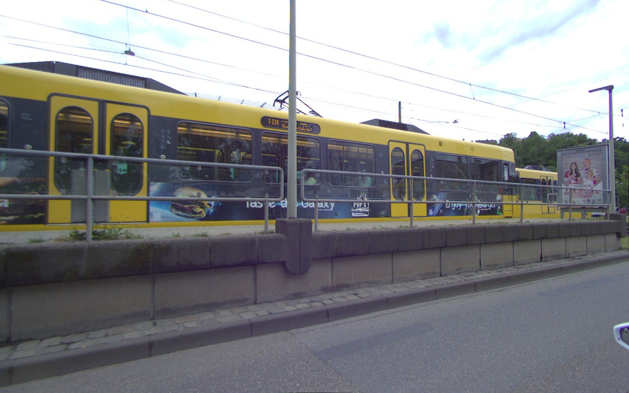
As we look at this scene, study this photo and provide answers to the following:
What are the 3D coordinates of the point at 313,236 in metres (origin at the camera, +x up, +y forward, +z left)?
(-0.51, 4.54, 0.05)

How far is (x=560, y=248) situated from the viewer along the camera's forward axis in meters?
8.38

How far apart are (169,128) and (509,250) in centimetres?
750

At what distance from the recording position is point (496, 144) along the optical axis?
11412 millimetres

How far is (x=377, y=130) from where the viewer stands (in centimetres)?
860

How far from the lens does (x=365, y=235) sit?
4.99 metres

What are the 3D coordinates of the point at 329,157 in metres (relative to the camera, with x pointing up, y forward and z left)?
(1.31, 10.59, -0.40)

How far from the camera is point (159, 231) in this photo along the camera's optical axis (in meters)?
4.71

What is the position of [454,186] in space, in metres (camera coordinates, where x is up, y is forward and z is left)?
(0.40, 10.42, -4.43)

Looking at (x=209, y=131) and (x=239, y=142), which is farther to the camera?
(x=239, y=142)

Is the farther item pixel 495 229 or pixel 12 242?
pixel 495 229

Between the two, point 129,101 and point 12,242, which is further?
point 129,101

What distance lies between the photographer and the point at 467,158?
10.5m

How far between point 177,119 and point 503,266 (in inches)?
282

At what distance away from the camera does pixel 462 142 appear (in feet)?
34.2

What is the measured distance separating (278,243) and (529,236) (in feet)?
20.9

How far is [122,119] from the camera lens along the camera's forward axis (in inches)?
290

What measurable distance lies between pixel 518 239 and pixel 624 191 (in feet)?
286

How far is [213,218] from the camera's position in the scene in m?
6.40

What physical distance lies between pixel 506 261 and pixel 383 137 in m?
4.11

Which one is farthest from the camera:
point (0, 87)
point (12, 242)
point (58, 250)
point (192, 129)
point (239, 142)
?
point (239, 142)

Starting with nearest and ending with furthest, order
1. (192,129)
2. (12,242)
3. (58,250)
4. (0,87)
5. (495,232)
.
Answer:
(58,250), (12,242), (0,87), (495,232), (192,129)

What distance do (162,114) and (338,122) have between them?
3954 millimetres
